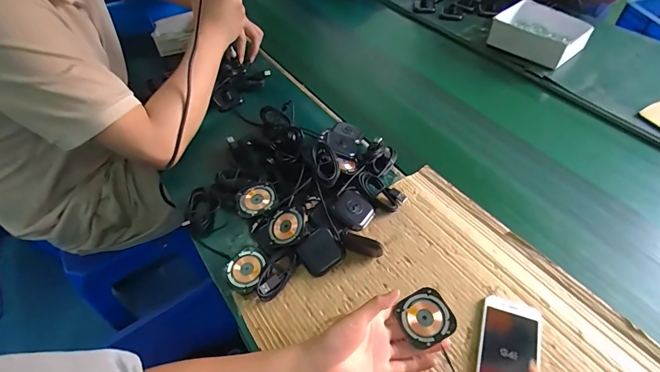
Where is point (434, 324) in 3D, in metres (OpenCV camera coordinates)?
(0.122, 0.162, 0.422)

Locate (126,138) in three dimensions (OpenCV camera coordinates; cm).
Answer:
(-31.7, -7.4, 56.8)

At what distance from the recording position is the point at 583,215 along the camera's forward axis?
0.558 metres

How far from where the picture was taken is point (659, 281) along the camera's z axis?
0.483 m

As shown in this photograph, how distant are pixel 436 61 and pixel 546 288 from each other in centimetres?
60.3

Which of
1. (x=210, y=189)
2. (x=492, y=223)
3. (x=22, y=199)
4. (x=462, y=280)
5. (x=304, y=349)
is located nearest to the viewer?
(x=304, y=349)

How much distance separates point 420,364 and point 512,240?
23.2 cm

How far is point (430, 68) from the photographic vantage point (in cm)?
89.5

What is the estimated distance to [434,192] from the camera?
0.589m

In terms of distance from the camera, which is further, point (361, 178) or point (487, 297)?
point (361, 178)

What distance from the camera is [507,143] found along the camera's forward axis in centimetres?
66.2

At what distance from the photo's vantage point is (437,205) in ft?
1.874

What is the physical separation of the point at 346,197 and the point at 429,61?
0.527m

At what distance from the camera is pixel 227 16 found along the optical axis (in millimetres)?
713

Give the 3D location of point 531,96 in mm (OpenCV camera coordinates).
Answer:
(442, -196, 792)

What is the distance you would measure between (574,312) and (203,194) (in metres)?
0.558

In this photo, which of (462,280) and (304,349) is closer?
(304,349)

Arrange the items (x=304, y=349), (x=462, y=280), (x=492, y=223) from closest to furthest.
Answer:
(x=304, y=349), (x=462, y=280), (x=492, y=223)

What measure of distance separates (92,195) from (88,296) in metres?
0.628

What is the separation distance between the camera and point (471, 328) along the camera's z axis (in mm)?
444

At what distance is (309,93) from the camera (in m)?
0.779

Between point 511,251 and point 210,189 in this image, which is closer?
point 511,251

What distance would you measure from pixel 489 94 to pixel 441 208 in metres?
0.417
